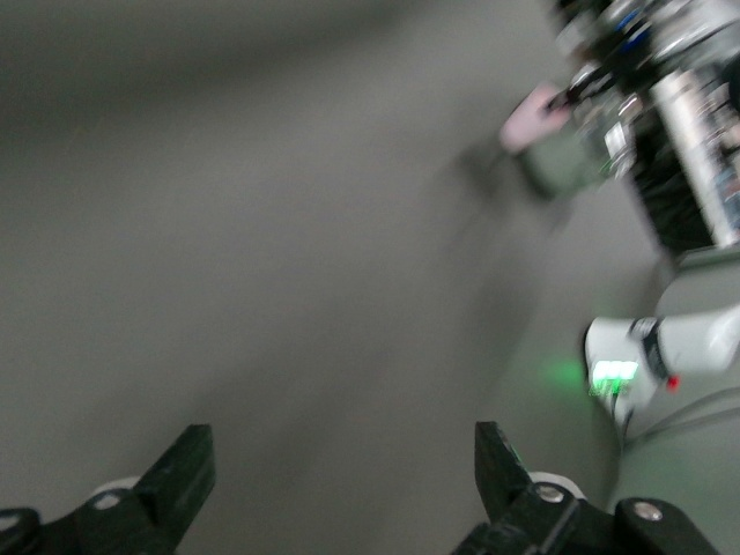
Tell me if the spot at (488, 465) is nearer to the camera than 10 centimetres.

no

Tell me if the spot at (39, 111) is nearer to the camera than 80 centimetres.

yes

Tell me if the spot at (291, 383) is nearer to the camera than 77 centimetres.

yes

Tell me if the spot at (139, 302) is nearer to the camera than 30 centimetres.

no

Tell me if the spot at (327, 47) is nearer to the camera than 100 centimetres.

yes

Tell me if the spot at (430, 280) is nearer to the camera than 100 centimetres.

yes

